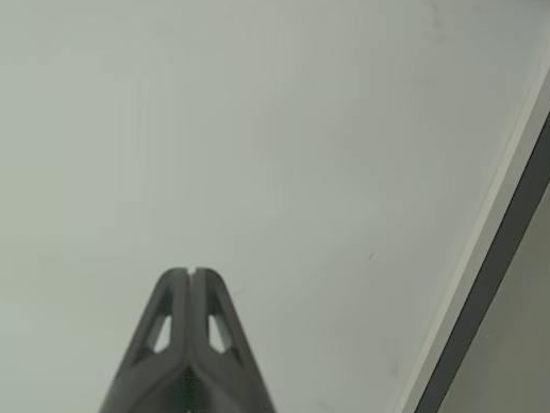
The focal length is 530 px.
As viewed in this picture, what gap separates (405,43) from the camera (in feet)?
1.824

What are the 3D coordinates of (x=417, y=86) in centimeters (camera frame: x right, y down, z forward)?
(14.7, -12.6, 58.0)

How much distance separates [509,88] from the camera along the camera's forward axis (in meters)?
0.602

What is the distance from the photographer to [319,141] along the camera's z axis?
0.577 meters

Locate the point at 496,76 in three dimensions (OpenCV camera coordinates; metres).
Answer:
(0.230, -0.138, 0.591)

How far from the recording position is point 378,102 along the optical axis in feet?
1.899

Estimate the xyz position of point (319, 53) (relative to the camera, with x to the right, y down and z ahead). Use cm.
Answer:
(4.3, -15.4, 54.0)

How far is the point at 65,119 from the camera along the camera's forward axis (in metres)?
0.485

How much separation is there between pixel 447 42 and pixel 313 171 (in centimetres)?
18.7

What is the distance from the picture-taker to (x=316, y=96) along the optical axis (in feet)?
1.827

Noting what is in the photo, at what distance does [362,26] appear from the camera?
1.765ft

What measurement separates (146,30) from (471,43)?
0.331 meters

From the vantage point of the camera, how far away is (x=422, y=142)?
61.1 centimetres

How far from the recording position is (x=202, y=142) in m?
0.537
